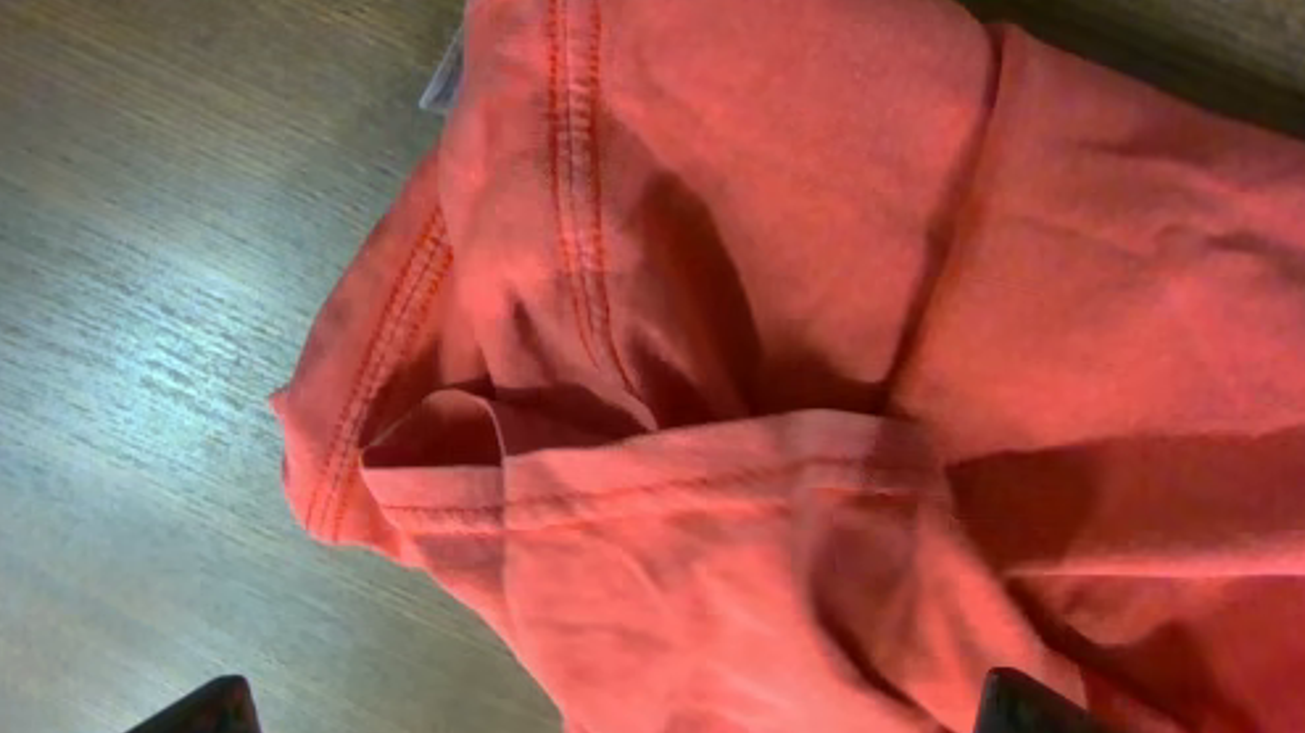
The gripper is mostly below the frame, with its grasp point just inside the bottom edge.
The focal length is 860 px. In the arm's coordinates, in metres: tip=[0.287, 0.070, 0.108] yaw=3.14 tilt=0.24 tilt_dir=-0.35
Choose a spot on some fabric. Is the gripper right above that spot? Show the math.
Fabric: at (876, 365)
Spot straight below the gripper: (709, 459)
Offset right in the picture ≈ 0.030 m
Offset up in the picture ≈ 0.014 m
Picture right, in the arm's axes = (cos(yaw), sin(yaw)) = (cos(3.14), sin(3.14)) = (-1.000, 0.002)
Picture up, in the arm's axes = (-sin(yaw), cos(yaw)) = (-0.002, -1.000)
Move = offset right · picture right + offset up · picture up = 0.030 · (-1.000, 0.002) + 0.014 · (-0.002, -1.000) = (-0.030, -0.014) m
New position = tip + move = (0.287, 0.070) + (-0.030, -0.014) = (0.257, 0.056) m
Length of the move = √((-0.030)² + (-0.014)²) = 0.033 m
Lined up (within 0.02 m)? 0.033 ≥ 0.02, so no
